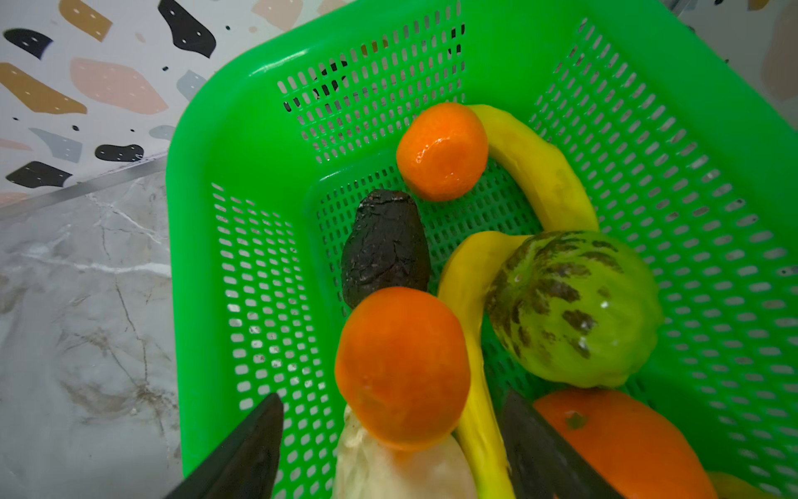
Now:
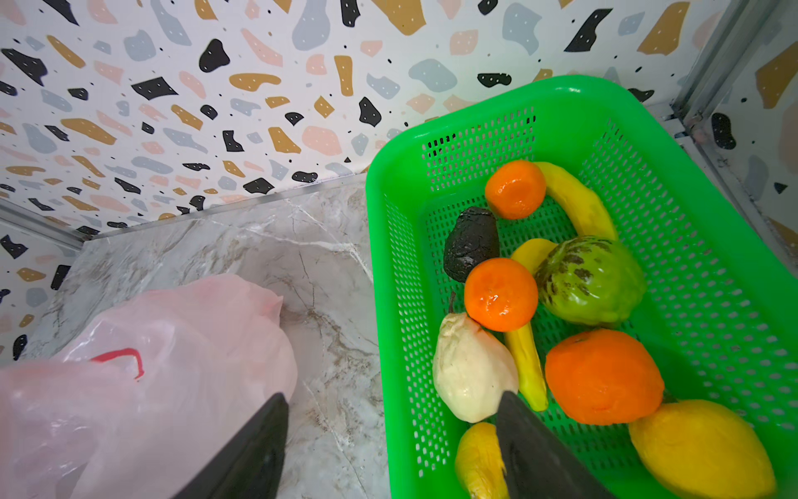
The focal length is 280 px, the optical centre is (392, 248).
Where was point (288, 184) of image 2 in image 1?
[96, 167]
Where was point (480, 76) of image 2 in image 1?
out of view
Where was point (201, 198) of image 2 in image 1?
out of view
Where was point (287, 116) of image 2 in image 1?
[13, 39]
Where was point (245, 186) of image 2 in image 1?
[11, 178]
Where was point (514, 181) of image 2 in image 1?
[440, 140]
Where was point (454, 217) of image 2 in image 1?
[357, 205]
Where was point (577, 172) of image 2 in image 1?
[527, 118]
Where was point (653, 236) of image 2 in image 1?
[656, 218]
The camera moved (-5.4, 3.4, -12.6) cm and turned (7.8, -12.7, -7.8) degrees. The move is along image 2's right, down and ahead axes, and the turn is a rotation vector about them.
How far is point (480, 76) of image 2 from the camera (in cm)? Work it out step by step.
In image 1: out of view, so can't triangulate
Depth by eye ≈ 34.7 cm
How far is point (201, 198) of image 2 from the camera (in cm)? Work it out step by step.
In image 1: out of view, so can't triangulate
Depth by eye ≈ 55.9 cm
